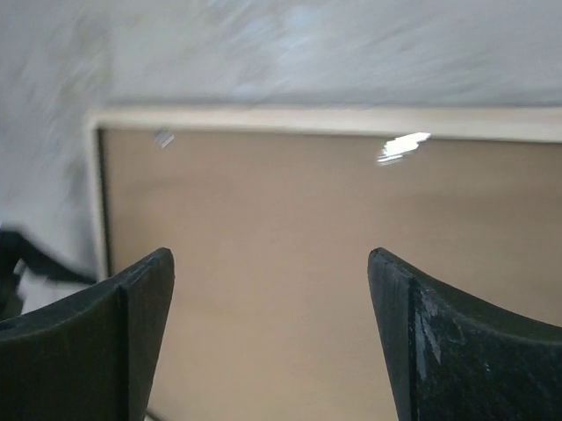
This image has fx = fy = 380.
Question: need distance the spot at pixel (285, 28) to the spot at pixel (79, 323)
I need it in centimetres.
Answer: 22.6cm

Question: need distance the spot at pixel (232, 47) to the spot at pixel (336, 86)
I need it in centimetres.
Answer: 9.1cm

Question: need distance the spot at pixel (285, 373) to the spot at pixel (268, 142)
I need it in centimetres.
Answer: 17.8cm

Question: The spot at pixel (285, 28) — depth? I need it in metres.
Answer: It's 0.248m away.

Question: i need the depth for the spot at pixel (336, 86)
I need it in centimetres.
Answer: 23.3cm from the camera.

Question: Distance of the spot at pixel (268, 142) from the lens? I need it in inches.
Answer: Roughly 10.6in from the viewpoint.

